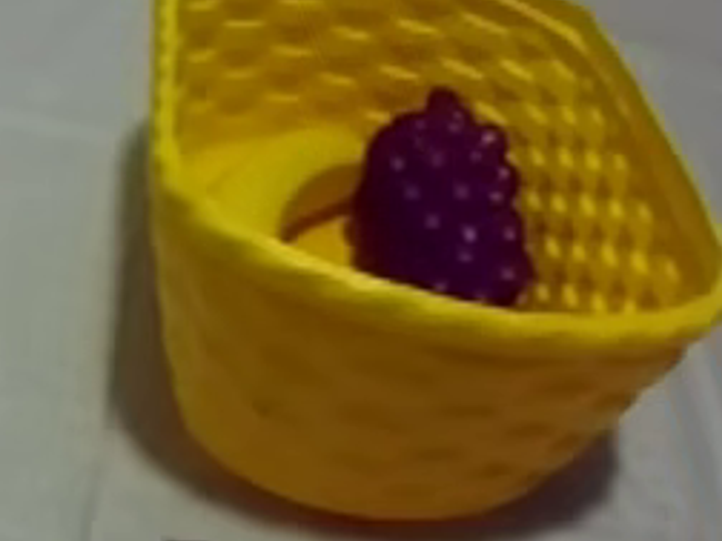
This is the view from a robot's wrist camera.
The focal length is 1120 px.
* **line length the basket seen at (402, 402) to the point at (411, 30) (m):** 0.210
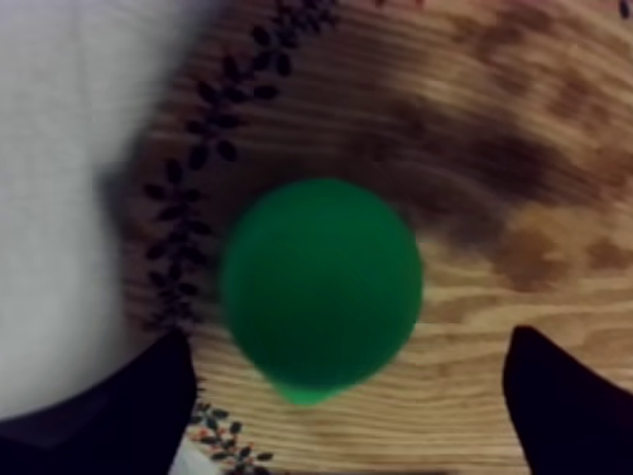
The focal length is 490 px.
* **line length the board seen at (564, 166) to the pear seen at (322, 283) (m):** 0.111
